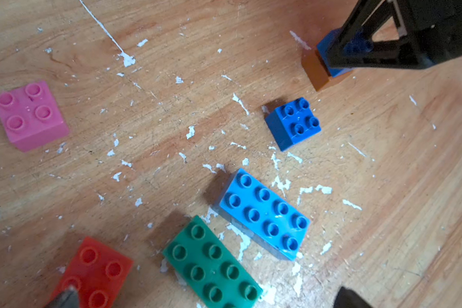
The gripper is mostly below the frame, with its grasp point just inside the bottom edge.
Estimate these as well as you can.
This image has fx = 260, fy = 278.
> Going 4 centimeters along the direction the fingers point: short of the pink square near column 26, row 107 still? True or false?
True
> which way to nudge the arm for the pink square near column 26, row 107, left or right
I'm going with left.
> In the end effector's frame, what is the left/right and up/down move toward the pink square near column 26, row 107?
You'd move 11.2 centimeters to the left and 4.0 centimeters up.
